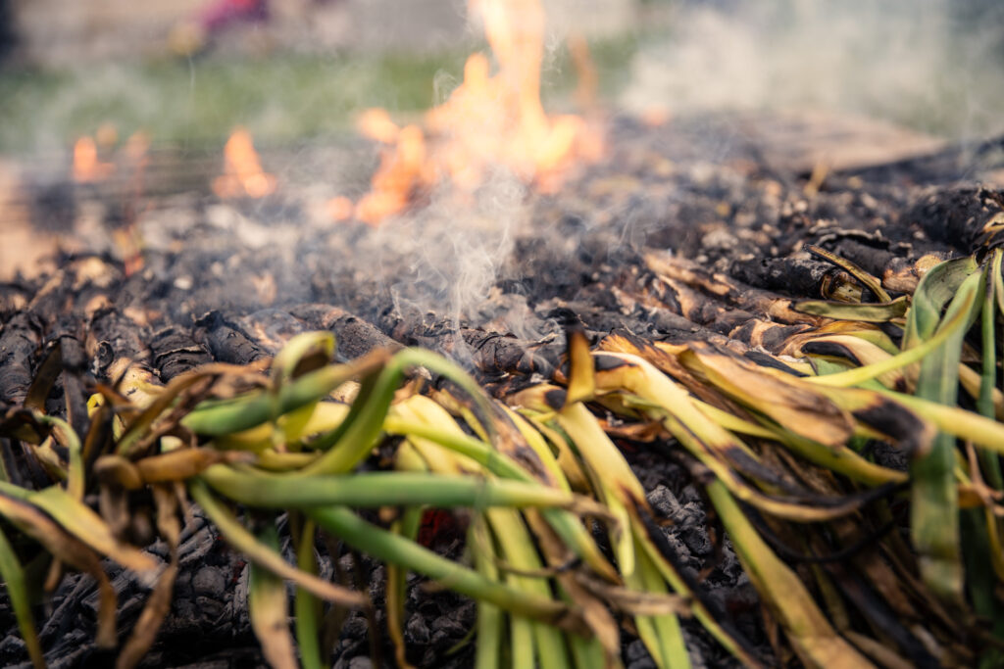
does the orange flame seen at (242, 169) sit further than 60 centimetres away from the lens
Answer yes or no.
yes
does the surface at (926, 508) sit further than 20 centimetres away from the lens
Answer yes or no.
yes
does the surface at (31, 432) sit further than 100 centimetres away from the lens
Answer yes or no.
no
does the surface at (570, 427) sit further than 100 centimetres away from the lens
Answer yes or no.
no
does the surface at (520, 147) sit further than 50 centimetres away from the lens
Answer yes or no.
yes
